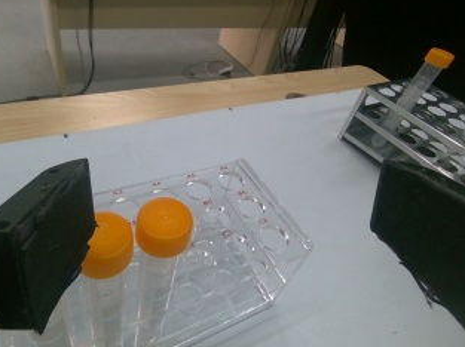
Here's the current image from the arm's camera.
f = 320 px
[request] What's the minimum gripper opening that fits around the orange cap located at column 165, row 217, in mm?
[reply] 20 mm
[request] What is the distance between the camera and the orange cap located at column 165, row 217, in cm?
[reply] 11.8 cm
